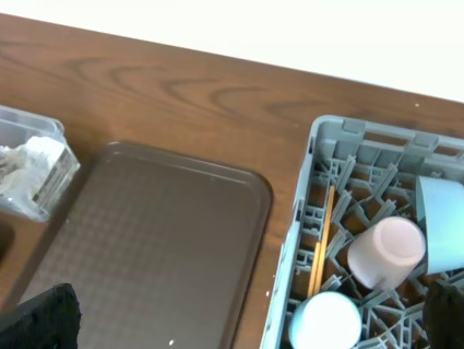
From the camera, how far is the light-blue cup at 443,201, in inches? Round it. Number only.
15
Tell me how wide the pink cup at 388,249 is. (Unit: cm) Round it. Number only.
6
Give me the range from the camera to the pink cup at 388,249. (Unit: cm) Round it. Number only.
38
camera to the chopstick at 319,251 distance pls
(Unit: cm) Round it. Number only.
47
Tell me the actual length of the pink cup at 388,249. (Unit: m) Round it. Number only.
0.09
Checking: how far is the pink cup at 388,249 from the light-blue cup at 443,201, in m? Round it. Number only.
0.08
